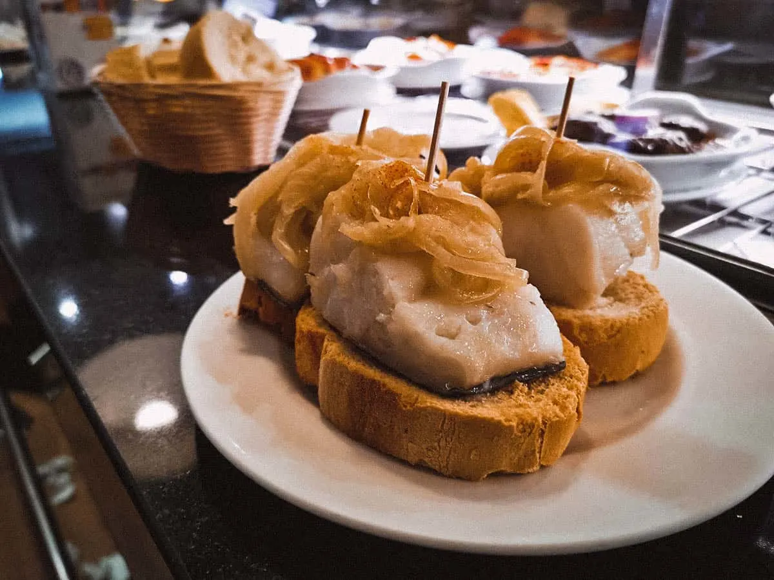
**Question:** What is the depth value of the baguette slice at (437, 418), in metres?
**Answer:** approx. 0.272 m

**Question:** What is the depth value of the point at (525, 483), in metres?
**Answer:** approx. 0.270 m

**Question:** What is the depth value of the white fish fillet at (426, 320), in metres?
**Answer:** approx. 0.277 m

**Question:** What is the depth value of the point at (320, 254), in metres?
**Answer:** approx. 0.307 m

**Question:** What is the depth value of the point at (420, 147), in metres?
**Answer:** approx. 0.348 m

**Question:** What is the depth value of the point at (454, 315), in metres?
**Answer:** approx. 0.279 m

